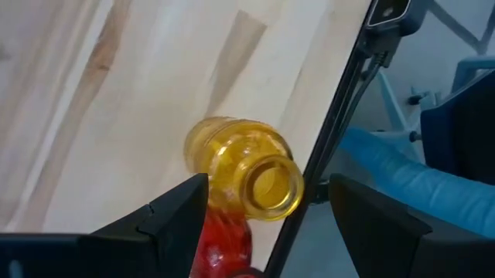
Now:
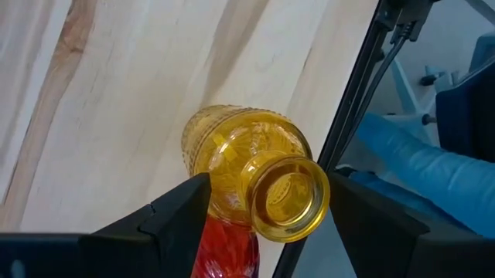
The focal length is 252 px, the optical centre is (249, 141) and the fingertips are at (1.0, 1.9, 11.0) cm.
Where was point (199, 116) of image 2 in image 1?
[201, 125]
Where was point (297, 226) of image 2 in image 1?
[279, 208]
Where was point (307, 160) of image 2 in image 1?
[287, 159]
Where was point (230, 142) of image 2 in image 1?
[227, 146]
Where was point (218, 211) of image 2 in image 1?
[217, 201]
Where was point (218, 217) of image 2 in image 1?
[217, 206]
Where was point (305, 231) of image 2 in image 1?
[286, 212]
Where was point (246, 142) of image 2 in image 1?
[240, 146]
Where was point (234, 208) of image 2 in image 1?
[230, 200]
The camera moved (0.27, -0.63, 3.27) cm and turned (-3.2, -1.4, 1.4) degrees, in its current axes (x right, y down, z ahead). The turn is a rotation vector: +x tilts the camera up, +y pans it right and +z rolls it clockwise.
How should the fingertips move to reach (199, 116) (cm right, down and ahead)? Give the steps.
In image 1: (201, 125)
Lens distortion: small
Without the rotation = (201, 125) rotated by (3.2, 1.4, -1.4) degrees = (207, 112)
Shift in x = 207 - 199 = 8 px, too small to triangulate
Estimated depth: about 18.4 cm
Right of the camera = (x - centre x) * depth / focal length = (199 - 249) * 18.4 / 252 = -3.7 cm
Down from the camera = (y - centre y) * depth / focal length = (116 - 141) * 18.4 / 252 = -1.8 cm
From the fingertips = (right, down, depth) - fingertips = (-3.7, -1.8, 18.4) - (1.0, 1.9, 11.0) = (-4.7, -3.7, 7.4) cm
Between the fingers? no
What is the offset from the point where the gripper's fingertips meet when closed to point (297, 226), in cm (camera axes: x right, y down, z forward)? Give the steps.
In image 1: (279, 208)
Lens distortion: small
Without the rotation = (279, 208) rotated by (3.2, 1.4, -1.4) degrees = (286, 193)
Shift in y = 193 - 226 = -33 px
Pixels from centre = 193 - 141 = 52 px
Depth = (focal length * move down - pixels from centre * move ahead) / shift = (252 * (-0.63) - 52 * 3.27) / (-33) = (-158.76 - 170.04) / (-33) = -328.8 / (-33) = 10.0 cm
Right of the camera = (x - centre x) * depth / focal length = (297 - 249) * 10.0 / 252 = 1.9 cm
Down from the camera = (y - centre y) * depth / focal length = (226 - 141) * 10.0 / 252 = 3.4 cm
From the fingertips = (right, down, depth) - fingertips = (1.9, 3.4, 10.0) - (1.0, 1.9, 11.0) = (0.9, 1.5, -1.0) cm
Between the fingers? maybe
